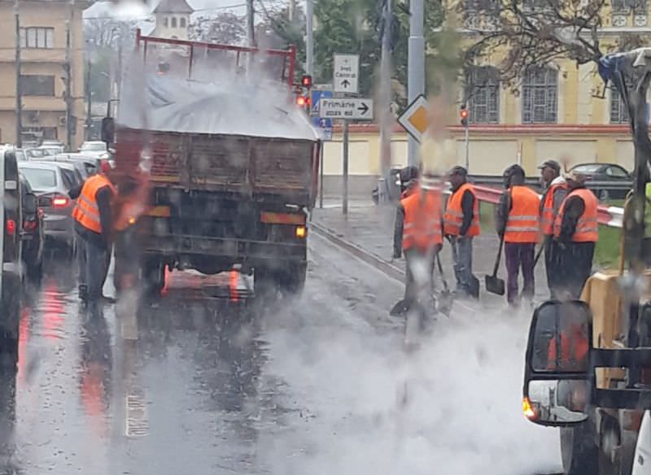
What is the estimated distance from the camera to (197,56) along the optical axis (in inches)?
710

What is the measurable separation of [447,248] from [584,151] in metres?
21.8

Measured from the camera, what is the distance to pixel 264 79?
18.1 metres

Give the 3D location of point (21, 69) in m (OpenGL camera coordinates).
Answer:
(-14.04, 7.76, -64.62)

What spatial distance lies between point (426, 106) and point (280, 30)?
2357 cm

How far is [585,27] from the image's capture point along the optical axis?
28375mm

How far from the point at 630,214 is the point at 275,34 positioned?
37.3 metres

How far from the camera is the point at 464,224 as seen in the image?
15352 mm

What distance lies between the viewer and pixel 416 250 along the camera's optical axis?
13977mm

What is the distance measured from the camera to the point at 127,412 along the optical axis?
30.3ft

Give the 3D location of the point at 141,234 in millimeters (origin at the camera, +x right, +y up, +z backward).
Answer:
(-2089, 32, -15859)

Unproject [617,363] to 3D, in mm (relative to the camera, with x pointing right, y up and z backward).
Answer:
(904, -390, -4336)

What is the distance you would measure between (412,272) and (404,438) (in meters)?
5.91

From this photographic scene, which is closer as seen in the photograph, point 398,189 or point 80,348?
point 80,348

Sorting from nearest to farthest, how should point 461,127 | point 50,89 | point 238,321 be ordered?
1. point 238,321
2. point 461,127
3. point 50,89

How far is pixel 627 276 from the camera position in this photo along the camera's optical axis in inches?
203

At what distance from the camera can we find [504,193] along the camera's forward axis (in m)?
14.6

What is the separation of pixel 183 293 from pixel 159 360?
543cm

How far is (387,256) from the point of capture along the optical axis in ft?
73.4

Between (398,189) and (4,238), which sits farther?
(398,189)

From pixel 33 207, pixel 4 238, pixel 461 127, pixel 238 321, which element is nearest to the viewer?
pixel 4 238

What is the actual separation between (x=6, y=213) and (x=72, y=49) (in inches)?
1963

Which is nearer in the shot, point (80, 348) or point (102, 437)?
point (102, 437)
